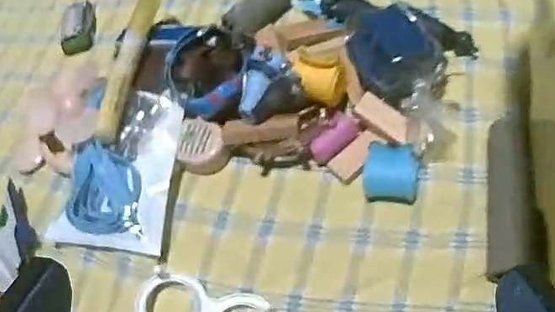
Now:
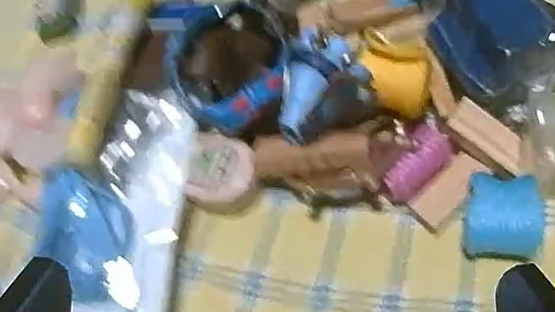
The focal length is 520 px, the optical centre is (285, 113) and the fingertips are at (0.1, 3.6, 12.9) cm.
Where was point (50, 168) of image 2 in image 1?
[81, 144]
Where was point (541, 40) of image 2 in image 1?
[420, 52]
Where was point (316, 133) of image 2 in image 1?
[264, 117]
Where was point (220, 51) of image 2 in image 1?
[201, 62]
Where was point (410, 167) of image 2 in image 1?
[328, 139]
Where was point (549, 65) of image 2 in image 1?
[427, 69]
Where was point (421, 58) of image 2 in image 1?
[336, 65]
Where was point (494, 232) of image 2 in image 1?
[381, 180]
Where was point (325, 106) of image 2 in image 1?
[268, 98]
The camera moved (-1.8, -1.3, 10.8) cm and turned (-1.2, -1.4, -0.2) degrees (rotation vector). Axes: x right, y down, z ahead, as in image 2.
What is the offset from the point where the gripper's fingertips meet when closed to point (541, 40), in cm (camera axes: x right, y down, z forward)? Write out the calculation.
Same point in image 1: (420, 52)
Lens distortion: too large to triangulate
Estimated depth ≈ 20.0 cm
Right of the camera ≈ 10.8 cm
Down from the camera ≈ -3.1 cm
Offset = (right, down, depth) − fingertips = (10.8, -3.1, 20.0) − (0.1, 3.6, 12.9) = (10.7, -6.7, 7.1) cm
Between the fingers? no
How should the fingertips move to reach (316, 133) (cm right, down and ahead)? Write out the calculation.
Same point in image 1: (264, 117)
Lens distortion: small
Without the rotation = (264, 117) rotated by (1.2, 1.4, 0.2) degrees = (277, 106)
Disparity in x = 277 − 316 = -39 px
Pixels from centre = 277 − 285 = -8 px
Depth = (focal length × move right − pixels from centre × move ahead) / disparity = (520 × (-1.8) − (-8) × 10.8) / (-39) = (-936 − (-86.4)) / (-39) = -849.6 / (-39) = 21.8 cm
Right of the camera = (x − centre x) × depth / focal length = (316 − 285) × 21.8 / 520 = 1.3 cm
Down from the camera = (y − centre y) × depth / focal length = (133 − 113) × 21.8 / 520 = 0.8 cm
Offset = (right, down, depth) − fingertips = (1.3, 0.8, 21.8) − (0.1, 3.6, 12.9) = (1.2, -2.8, 8.9) cm
Between the fingers? no
